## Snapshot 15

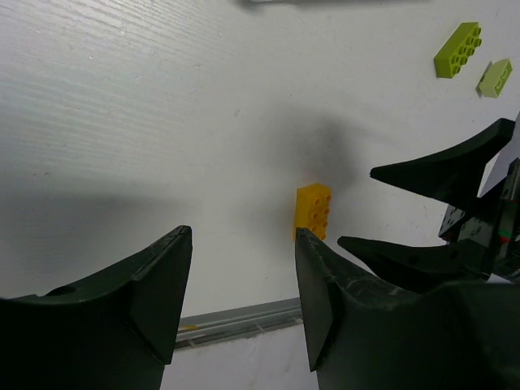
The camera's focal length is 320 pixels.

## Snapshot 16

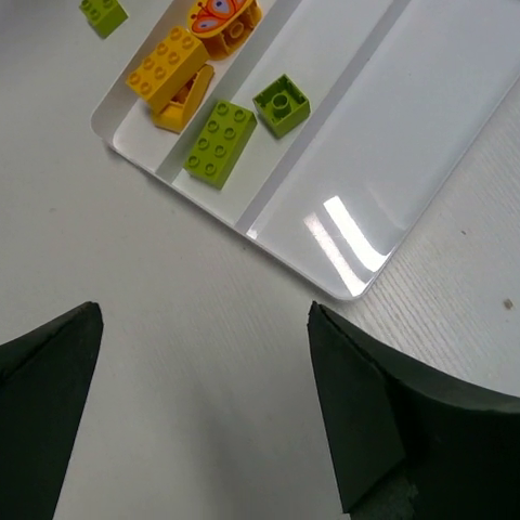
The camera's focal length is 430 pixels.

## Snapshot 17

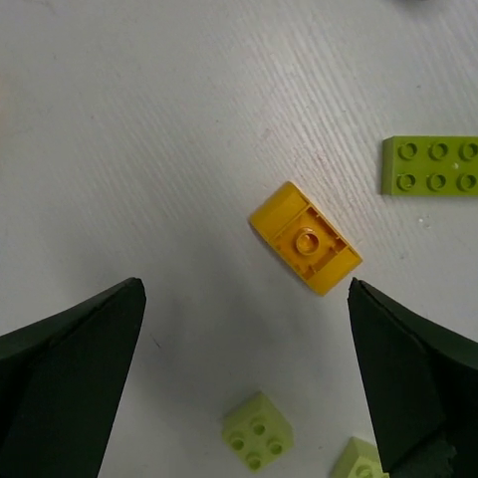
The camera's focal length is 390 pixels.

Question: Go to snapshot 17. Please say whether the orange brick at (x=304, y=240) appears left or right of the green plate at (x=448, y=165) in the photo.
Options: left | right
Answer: left

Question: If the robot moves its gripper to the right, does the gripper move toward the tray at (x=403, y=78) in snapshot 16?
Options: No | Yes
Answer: Yes

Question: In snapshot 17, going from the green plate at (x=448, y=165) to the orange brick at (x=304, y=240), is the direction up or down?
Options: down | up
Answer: down

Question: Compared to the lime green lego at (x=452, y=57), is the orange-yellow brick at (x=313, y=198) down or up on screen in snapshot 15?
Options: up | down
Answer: down

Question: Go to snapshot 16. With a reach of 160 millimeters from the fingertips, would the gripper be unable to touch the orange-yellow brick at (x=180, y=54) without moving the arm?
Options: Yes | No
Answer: Yes

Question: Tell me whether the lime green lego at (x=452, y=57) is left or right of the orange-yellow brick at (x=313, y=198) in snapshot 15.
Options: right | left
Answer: right

